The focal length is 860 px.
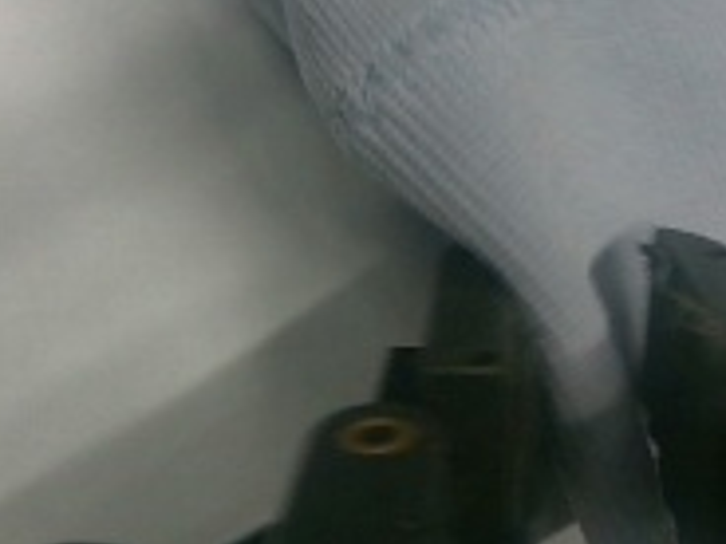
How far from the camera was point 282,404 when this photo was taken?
105 millimetres

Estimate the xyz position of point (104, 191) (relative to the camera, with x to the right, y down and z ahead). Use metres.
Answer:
(-0.030, -0.010, 0.109)

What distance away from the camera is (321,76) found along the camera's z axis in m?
0.085

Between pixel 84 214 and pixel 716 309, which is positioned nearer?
pixel 716 309

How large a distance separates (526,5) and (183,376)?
5.7cm

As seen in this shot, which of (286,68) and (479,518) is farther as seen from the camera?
(286,68)

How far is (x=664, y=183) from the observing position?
94 mm

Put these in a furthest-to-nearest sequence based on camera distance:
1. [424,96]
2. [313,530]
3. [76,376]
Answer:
1. [76,376]
2. [424,96]
3. [313,530]

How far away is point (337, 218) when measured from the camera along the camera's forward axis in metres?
0.112

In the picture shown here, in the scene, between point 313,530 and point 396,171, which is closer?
point 313,530

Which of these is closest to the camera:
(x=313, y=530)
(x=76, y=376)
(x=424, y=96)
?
(x=313, y=530)

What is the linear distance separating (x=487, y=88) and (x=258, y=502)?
2.12 inches

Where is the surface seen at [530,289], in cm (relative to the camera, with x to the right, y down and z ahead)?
(1.7, 0.2, 8.5)

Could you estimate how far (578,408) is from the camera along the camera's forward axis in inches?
3.39

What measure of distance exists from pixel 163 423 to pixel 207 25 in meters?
0.051

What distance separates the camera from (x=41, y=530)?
0.326ft

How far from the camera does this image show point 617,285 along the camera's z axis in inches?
3.53

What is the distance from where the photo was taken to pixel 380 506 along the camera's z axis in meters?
0.064

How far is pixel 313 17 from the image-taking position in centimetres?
8.4

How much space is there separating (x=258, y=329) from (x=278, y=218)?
1.4 centimetres

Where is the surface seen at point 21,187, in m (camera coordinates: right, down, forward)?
(-0.039, -0.010, 0.108)

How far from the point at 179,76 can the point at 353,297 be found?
0.117ft
